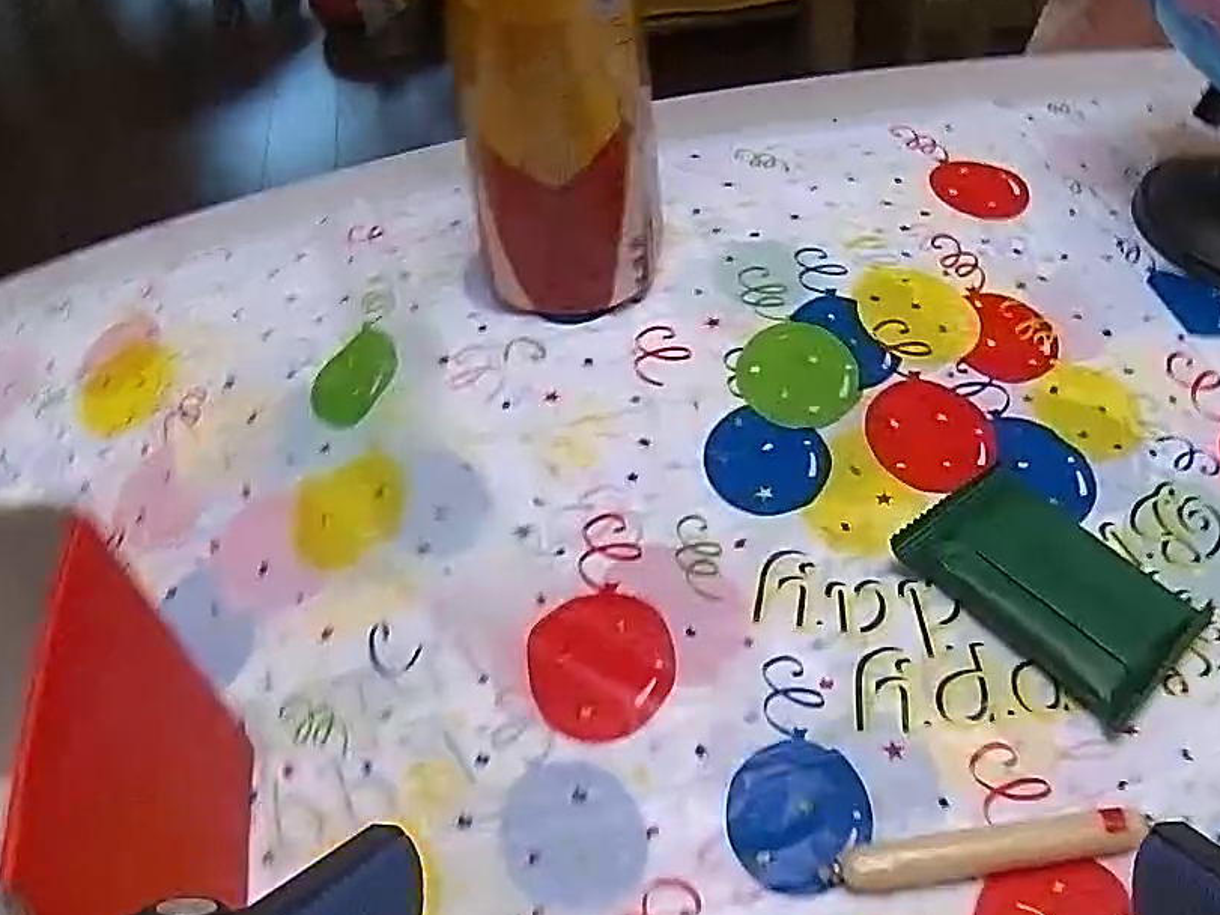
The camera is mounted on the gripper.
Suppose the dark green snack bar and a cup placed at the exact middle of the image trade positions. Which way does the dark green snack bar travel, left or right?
Left

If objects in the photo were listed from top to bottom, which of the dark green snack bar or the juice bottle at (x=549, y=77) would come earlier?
The juice bottle

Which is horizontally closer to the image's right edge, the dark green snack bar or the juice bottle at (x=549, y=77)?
The dark green snack bar

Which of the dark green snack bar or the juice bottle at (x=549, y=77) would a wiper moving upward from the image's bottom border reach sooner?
The dark green snack bar

